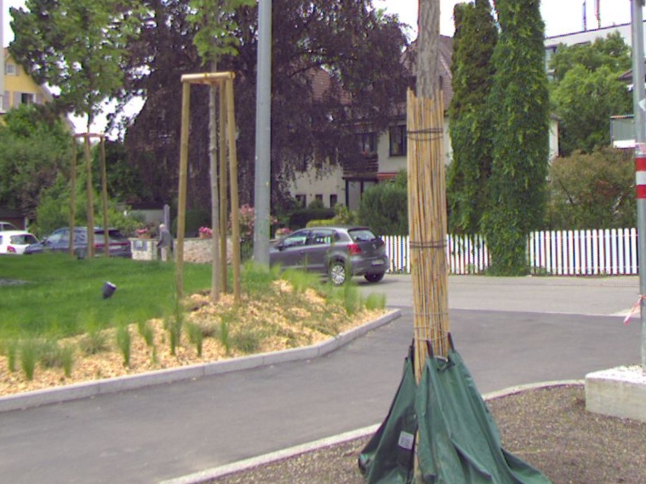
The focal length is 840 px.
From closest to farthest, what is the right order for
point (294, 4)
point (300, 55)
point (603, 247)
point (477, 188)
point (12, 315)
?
point (12, 315), point (603, 247), point (477, 188), point (294, 4), point (300, 55)

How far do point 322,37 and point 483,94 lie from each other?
18041 millimetres

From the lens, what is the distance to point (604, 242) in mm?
19974

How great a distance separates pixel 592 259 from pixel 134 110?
82.2 feet

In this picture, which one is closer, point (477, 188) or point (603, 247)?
point (603, 247)

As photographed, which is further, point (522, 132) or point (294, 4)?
point (294, 4)

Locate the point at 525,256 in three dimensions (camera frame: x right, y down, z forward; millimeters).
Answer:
(4926, 317, 20922)

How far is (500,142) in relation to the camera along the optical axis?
20.9 metres

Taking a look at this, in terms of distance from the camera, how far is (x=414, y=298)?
16.5 meters

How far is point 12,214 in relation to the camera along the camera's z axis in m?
50.1

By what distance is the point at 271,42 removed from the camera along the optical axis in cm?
1598

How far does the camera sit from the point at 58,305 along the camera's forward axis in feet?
27.3

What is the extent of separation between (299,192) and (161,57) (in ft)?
59.0

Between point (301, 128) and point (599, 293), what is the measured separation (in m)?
20.6

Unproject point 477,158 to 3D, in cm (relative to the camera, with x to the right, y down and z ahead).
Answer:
(389, -203, 2140)

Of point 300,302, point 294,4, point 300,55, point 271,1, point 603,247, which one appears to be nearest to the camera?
point 300,302

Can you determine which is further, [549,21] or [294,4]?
[294,4]

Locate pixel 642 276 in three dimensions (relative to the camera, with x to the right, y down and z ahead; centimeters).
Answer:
(707, 71, 1920)

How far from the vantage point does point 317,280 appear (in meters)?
22.2

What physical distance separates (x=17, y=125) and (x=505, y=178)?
1652 inches

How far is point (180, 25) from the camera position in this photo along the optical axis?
112 feet

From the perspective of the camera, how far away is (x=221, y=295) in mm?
9360

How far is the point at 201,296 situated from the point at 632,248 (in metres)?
13.7
